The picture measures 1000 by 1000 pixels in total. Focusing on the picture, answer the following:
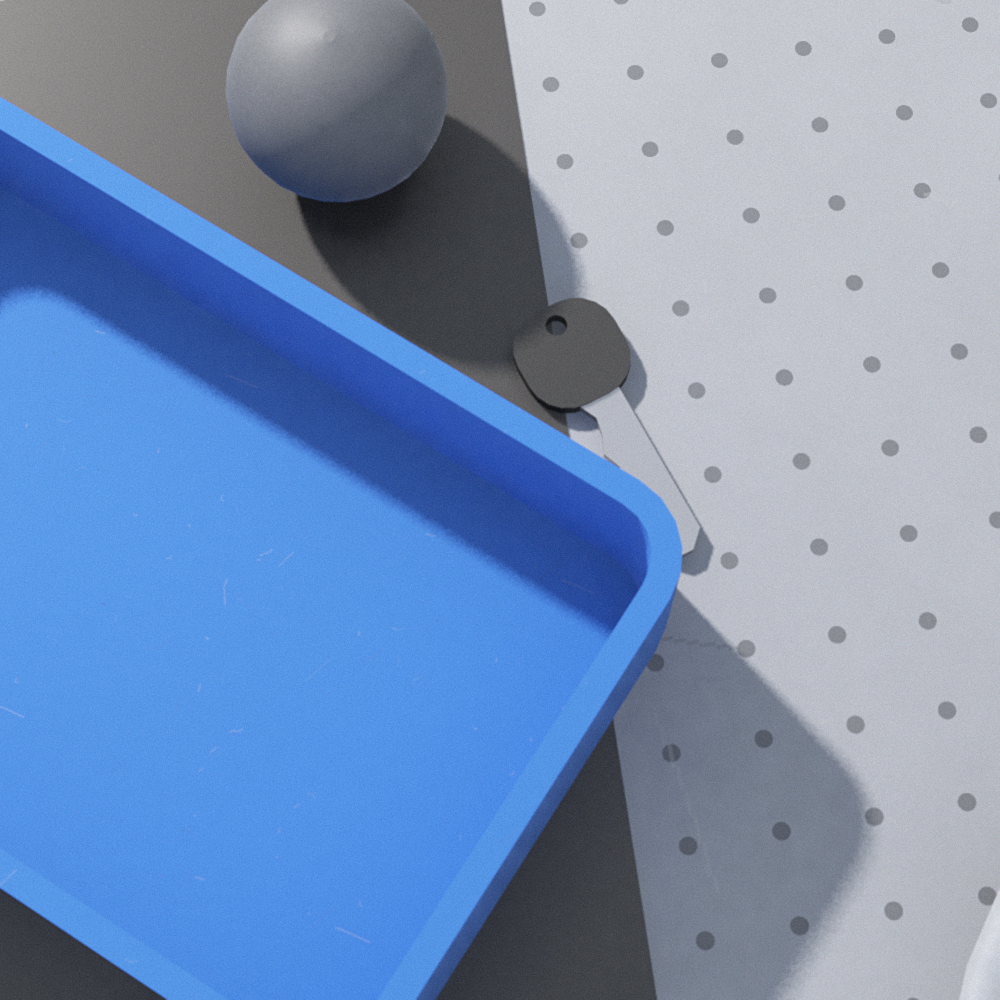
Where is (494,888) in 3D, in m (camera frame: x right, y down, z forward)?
(-0.001, 0.063, 0.369)

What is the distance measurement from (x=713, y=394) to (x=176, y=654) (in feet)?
0.35

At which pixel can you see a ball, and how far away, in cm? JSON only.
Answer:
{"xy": [336, 95], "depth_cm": 39.3}

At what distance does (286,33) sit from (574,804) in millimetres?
142

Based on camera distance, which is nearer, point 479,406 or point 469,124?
point 479,406

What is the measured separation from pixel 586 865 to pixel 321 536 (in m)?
0.07

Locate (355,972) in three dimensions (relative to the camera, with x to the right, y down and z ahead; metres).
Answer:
(-0.024, 0.079, 0.383)

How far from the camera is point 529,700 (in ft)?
1.30

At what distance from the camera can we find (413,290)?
1.387 feet

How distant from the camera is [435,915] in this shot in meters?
0.35

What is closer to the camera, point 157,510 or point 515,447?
point 515,447

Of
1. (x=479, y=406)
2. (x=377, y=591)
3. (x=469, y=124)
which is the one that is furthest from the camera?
(x=469, y=124)

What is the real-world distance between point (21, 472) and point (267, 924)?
9.2 cm

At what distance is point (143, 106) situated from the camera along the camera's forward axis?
0.43 metres

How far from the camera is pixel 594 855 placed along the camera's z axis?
39.2 centimetres

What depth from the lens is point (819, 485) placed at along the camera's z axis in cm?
41.2

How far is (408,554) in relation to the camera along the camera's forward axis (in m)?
0.41

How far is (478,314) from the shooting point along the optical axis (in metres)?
0.42
